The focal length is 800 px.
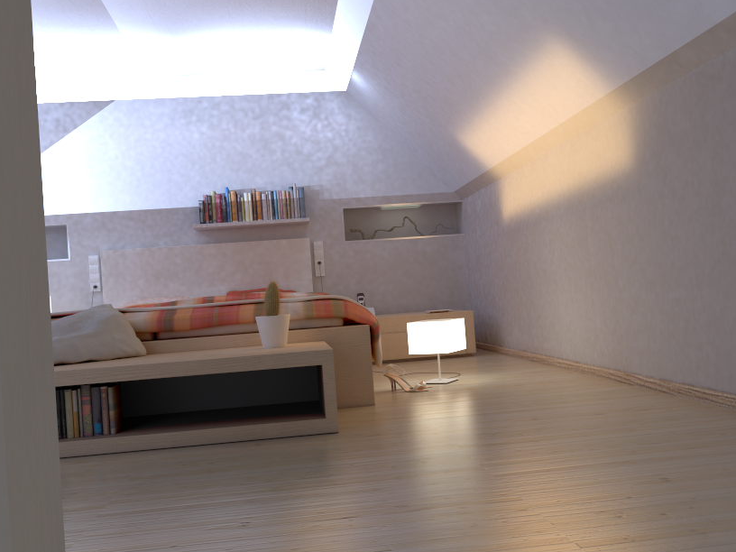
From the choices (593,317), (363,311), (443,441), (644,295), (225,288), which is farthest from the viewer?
(225,288)

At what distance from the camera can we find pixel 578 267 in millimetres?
4218

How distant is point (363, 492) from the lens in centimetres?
200

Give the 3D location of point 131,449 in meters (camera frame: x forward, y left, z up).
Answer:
(2.83, 0.84, -0.61)

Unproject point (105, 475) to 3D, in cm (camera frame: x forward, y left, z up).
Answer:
(245, 80, -61)

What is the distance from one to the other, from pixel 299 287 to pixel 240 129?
54.6 inches

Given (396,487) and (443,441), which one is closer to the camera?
(396,487)

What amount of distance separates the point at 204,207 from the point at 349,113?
56.7 inches

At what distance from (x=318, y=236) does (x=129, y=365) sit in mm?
3842

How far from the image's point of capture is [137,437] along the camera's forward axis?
284 centimetres

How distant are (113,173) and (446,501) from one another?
527cm

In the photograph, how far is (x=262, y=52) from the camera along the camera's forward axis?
19.9 feet

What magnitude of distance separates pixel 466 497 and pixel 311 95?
5.21m

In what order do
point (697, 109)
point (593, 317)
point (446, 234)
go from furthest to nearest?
point (446, 234)
point (593, 317)
point (697, 109)

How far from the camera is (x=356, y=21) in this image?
516cm

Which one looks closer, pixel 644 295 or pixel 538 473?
pixel 538 473

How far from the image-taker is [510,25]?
3702mm

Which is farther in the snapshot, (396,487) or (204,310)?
(204,310)

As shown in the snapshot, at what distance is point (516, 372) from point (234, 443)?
2.11 meters

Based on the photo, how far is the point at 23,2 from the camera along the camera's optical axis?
1.11 metres

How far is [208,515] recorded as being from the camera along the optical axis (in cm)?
190

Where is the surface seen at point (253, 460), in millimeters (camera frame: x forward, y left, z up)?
(2520, 359, -580)

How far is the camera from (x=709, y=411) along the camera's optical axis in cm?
278
